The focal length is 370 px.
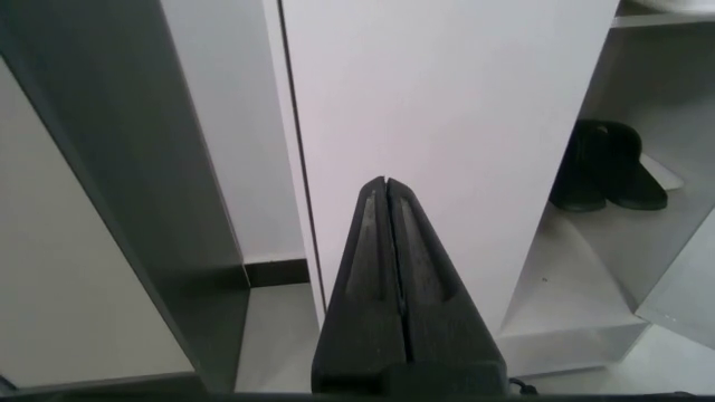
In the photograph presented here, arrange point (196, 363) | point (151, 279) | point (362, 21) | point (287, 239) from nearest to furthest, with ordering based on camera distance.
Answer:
point (362, 21) < point (151, 279) < point (196, 363) < point (287, 239)

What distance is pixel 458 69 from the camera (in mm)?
255

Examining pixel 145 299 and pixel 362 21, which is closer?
pixel 362 21

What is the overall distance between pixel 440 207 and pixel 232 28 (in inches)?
13.27

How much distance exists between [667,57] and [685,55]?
21 millimetres

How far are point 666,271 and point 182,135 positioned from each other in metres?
0.611

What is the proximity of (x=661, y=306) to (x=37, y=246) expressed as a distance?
679mm

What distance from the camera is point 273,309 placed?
668mm

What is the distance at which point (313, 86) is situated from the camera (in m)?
0.254

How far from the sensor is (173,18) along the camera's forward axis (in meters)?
0.435

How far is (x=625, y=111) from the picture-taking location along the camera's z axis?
0.490 m

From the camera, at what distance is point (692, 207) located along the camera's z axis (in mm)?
399

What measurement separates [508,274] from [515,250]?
0.036 metres

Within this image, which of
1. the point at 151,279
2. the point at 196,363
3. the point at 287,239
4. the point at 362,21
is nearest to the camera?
the point at 362,21

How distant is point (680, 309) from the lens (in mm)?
440

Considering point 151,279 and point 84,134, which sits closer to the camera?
point 84,134

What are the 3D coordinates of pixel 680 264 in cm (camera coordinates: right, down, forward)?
(37.5, 6.8, 41.8)

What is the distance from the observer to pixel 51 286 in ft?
1.121

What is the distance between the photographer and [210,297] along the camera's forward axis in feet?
1.645

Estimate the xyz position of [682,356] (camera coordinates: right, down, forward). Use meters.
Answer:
(0.513, 0.239, 0.571)

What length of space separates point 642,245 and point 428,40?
42.5 cm

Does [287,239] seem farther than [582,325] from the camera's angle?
Yes

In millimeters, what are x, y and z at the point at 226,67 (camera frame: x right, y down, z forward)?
(-169, -179, 472)
